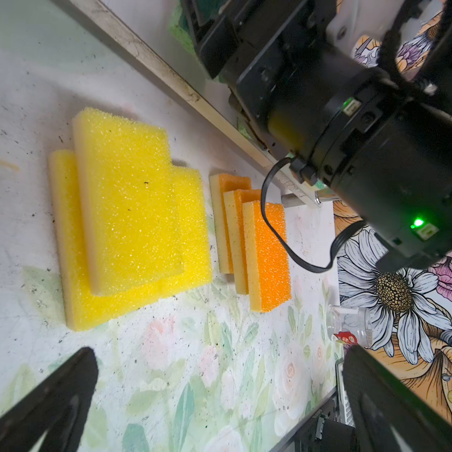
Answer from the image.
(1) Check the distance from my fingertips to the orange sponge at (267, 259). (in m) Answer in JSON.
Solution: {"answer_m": 0.202}
